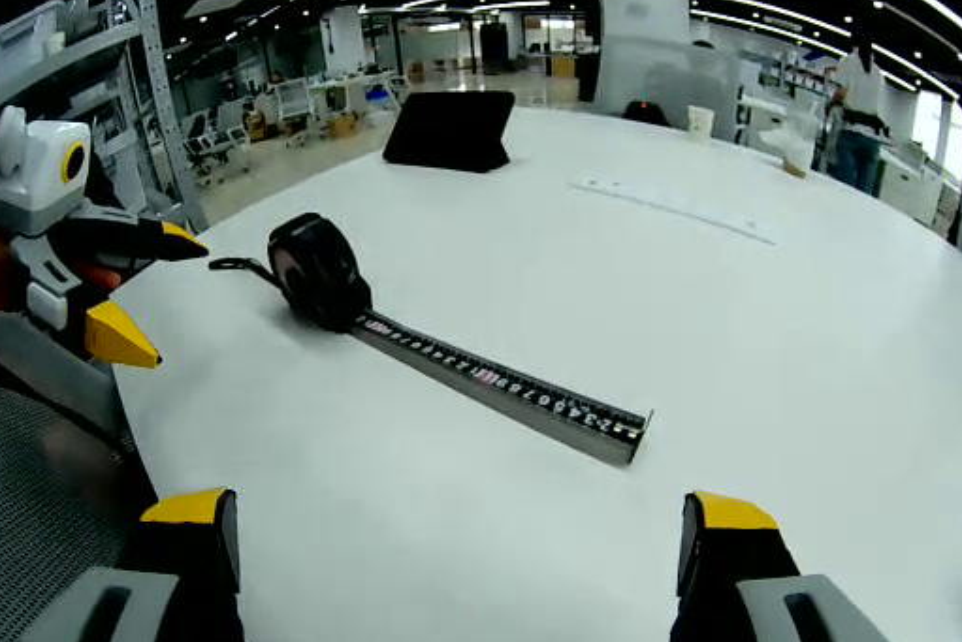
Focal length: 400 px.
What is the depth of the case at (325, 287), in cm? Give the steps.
Physical size ≈ 9.7 cm
Edges: (292, 221), (347, 331)
Size in the image = √((347 − 292)² + (331 − 221)²) = 123 px
Distance from the camera = focal length × physical size / size in the image = 400 × 9.7 / 123 = 31.5 cm
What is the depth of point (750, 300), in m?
0.30
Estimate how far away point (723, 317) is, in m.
0.28
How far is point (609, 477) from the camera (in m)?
0.19
